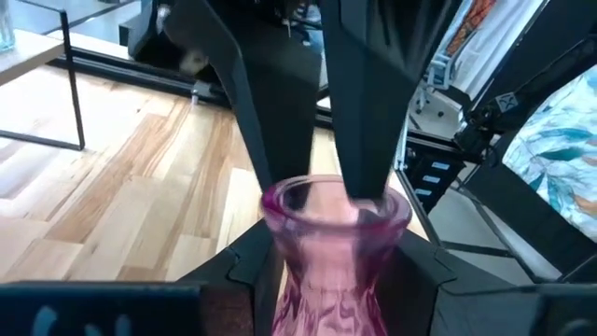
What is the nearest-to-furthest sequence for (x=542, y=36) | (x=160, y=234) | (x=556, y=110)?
1. (x=160, y=234)
2. (x=556, y=110)
3. (x=542, y=36)

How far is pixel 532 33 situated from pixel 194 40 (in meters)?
3.71

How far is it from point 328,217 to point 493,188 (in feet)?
8.75

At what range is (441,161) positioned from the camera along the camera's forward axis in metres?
0.75

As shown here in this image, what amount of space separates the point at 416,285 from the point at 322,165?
0.49 m

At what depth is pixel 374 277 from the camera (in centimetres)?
8.0

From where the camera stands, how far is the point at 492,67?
3.64 metres

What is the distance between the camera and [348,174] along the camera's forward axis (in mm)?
76

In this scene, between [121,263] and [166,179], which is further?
[166,179]

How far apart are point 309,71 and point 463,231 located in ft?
7.64

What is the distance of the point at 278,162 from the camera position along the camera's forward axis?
0.313 feet

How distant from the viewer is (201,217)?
0.38 metres

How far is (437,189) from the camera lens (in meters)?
0.79

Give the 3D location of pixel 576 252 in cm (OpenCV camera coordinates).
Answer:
(169.4, 50.2, 183.8)

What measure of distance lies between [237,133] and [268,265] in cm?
50.6

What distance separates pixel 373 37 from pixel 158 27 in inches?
3.77

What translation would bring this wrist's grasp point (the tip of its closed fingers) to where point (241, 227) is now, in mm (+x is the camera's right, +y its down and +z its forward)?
(-86, 53, 277)

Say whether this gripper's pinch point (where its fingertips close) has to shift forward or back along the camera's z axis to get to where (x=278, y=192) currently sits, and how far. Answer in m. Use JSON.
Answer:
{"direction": "back", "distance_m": 0.021}

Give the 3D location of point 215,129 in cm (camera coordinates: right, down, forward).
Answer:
(-15.6, -7.6, 55.4)

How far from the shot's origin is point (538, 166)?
2007 mm

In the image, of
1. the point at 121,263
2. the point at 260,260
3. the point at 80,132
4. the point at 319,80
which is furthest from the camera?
the point at 80,132

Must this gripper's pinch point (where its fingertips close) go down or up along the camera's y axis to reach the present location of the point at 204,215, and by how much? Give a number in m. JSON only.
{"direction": "down", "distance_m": 0.038}

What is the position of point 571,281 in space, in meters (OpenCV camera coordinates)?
(1.658, 0.677, 1.832)

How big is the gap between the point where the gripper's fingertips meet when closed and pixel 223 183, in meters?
0.36

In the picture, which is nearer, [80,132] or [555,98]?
[80,132]

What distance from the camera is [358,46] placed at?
6.9 cm

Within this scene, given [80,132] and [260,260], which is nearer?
[260,260]
